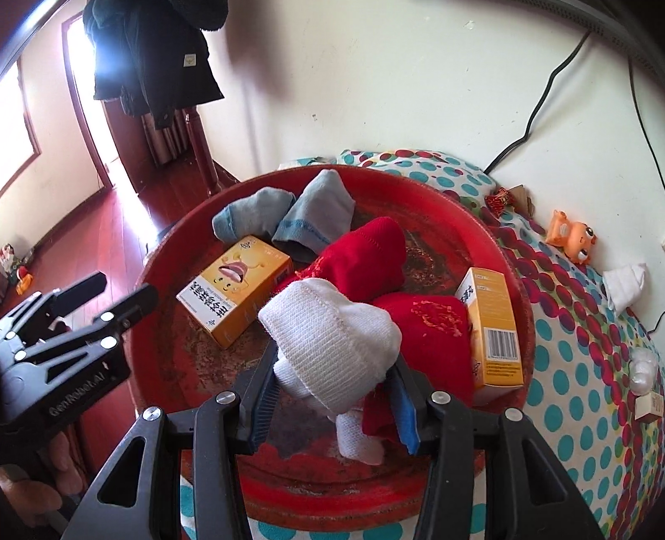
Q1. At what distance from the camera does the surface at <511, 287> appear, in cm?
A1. 17.1 centimetres

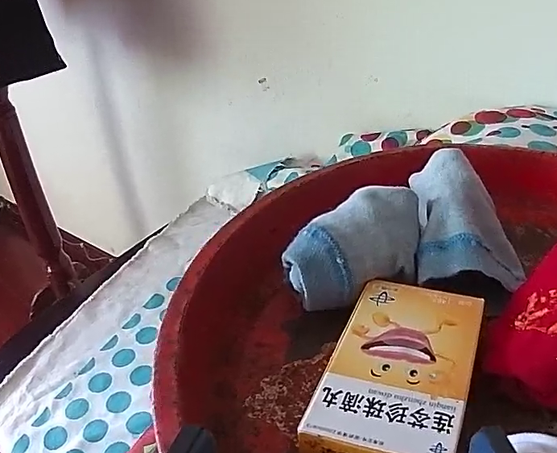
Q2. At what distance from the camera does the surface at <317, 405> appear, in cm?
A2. 15.6 centimetres

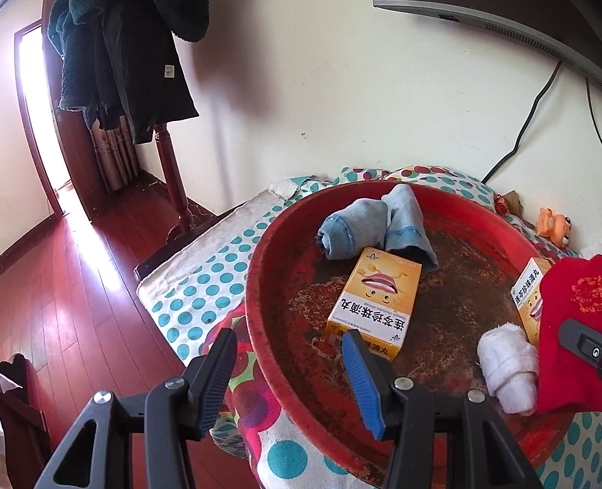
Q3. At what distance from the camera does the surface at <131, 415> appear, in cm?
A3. 5.4 centimetres

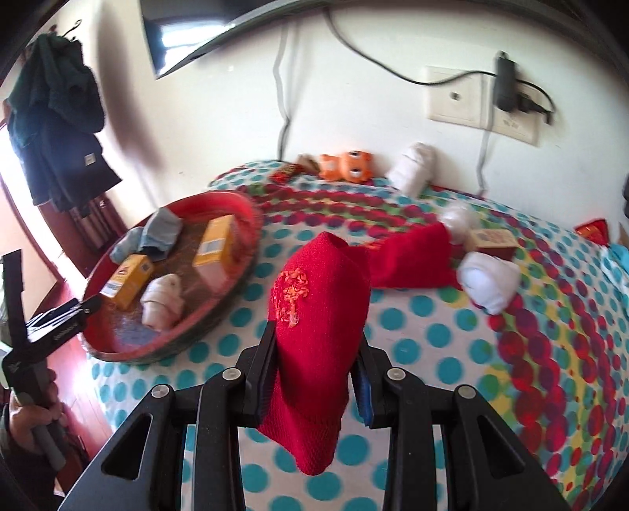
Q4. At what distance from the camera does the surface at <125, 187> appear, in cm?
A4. 61.6 centimetres

